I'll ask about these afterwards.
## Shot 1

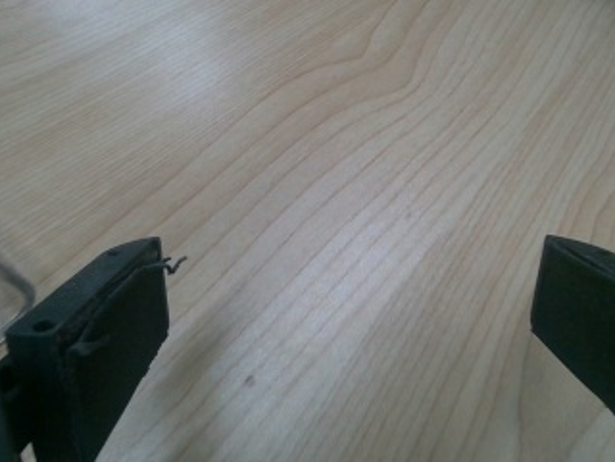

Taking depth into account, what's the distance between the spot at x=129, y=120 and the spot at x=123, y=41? roughly 5.0cm
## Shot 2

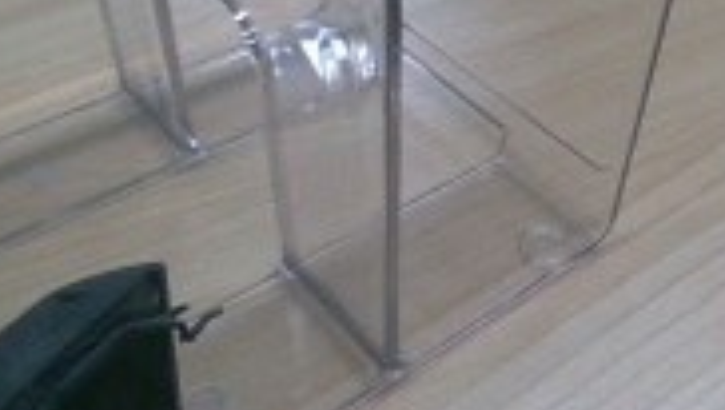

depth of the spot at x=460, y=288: roughly 23.7cm
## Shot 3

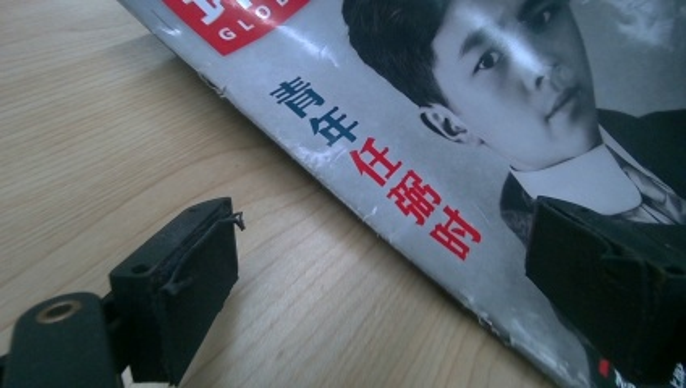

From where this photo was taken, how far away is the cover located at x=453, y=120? roughly 16.2cm
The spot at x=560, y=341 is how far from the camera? roughly 11.4cm
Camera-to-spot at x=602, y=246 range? roughly 7.0cm
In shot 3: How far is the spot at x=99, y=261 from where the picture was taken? roughly 10.6cm
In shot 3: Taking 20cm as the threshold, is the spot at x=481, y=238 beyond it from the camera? no
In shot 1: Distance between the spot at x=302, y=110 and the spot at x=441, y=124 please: roughly 5.3cm
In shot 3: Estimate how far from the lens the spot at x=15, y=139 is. roughly 12.3cm
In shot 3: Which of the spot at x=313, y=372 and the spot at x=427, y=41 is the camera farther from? the spot at x=427, y=41
